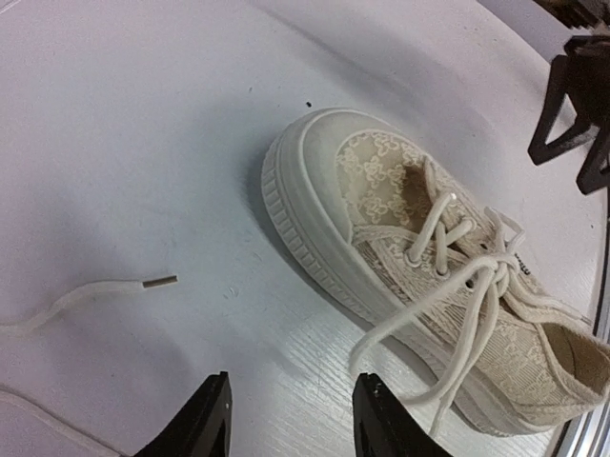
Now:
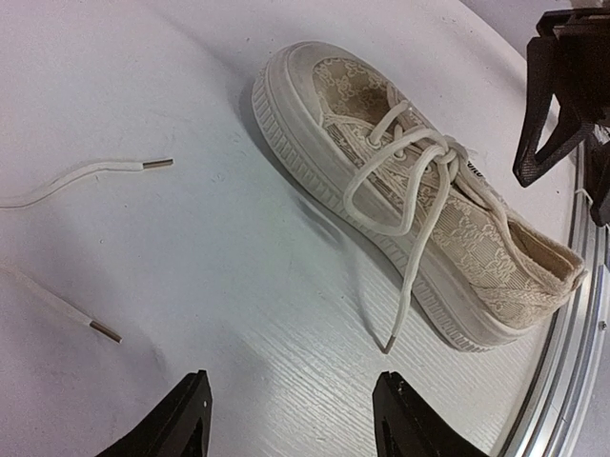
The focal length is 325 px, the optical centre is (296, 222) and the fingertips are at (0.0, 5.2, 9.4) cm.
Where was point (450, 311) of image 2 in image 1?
[484, 413]
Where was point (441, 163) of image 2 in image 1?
[491, 283]
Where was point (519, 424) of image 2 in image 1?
out of view
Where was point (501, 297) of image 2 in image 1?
[537, 412]
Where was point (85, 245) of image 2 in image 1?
[96, 379]
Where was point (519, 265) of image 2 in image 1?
[560, 384]
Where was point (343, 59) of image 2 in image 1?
[372, 133]
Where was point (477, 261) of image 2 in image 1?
[518, 384]
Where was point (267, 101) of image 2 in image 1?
[281, 201]
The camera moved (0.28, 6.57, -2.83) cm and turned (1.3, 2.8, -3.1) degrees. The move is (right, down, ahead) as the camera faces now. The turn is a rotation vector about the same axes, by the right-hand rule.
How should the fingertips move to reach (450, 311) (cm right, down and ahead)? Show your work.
Same point in image 1: (484, 413)
Lens distortion: too large to triangulate
Depth: about 17.6 cm
Right of the camera: about 9.3 cm
Down from the camera: about 5.4 cm
From the fingertips = (right, down, depth) - fingertips = (9.3, 5.4, 17.6) - (0.0, 5.2, 9.4) = (9.3, 0.2, 8.2) cm
Is that point where the fingertips would close? no
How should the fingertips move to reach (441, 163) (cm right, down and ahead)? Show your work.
Same point in image 1: (491, 283)
Lens distortion: too large to triangulate
Depth: about 16.0 cm
Right of the camera: about 7.7 cm
Down from the camera: about -3.2 cm
From the fingertips = (right, down, depth) - fingertips = (7.7, -3.2, 16.0) - (0.0, 5.2, 9.4) = (7.7, -8.4, 6.6) cm
Is that point where the fingertips would close? no
